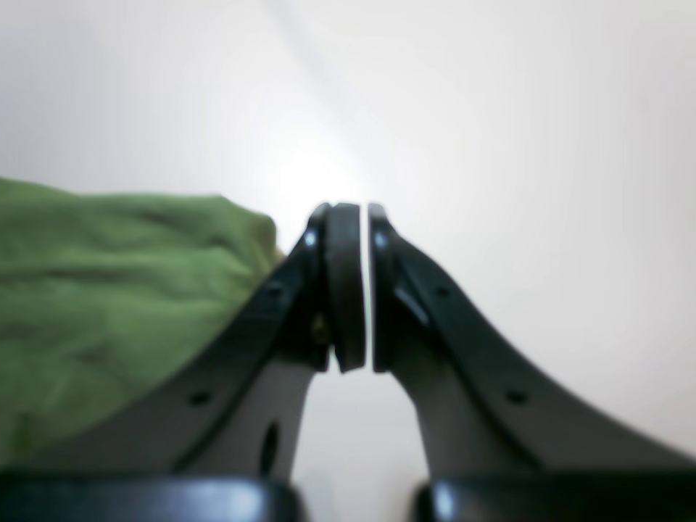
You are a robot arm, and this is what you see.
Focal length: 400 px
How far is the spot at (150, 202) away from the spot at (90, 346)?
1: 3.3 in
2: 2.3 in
1
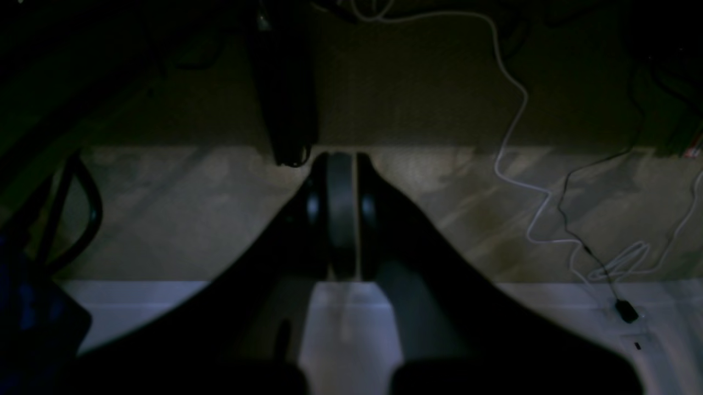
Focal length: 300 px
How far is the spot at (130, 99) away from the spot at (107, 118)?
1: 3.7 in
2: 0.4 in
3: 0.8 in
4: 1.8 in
3
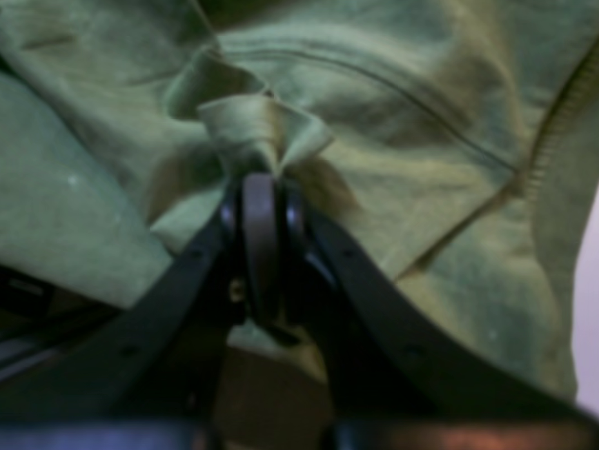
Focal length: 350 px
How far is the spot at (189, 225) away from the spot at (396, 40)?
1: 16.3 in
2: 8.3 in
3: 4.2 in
3
